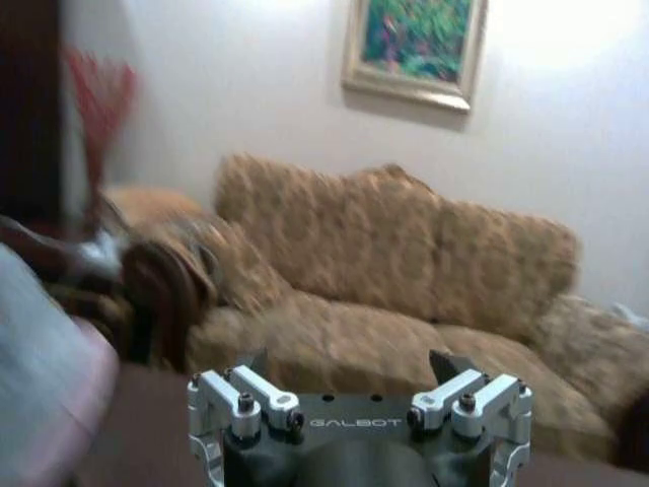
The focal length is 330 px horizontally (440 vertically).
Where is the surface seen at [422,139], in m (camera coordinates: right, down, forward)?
(0.605, -0.531, 2.089)

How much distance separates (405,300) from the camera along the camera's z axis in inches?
71.95

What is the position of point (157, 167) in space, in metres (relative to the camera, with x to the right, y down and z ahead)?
(-1.150, -0.423, 2.225)

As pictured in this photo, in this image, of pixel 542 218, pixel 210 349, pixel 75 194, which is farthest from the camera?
pixel 75 194

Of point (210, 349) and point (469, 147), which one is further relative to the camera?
point (469, 147)

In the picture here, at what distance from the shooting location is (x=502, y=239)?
1801 mm

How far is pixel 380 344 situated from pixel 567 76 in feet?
5.76

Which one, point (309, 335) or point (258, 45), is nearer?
point (309, 335)

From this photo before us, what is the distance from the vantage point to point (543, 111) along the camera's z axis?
201.5cm

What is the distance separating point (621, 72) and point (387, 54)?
1390mm

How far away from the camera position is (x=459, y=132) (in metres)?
2.07

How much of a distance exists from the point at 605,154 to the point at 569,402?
1395mm

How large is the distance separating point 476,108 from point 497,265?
0.77 m

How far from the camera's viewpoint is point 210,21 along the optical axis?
2.09 m

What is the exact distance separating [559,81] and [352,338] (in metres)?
1.78

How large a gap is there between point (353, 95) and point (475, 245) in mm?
1003

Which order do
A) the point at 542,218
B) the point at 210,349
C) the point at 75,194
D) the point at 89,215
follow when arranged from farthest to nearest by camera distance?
the point at 75,194 > the point at 89,215 > the point at 542,218 > the point at 210,349

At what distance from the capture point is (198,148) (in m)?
2.19

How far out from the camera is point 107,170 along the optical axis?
225.5 cm

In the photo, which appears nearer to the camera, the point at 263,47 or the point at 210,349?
the point at 210,349

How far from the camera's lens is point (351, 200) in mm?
1891

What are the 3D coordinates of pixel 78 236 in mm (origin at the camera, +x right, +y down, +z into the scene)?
(-1346, -58, 1769)

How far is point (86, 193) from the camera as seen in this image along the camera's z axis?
207.5 centimetres
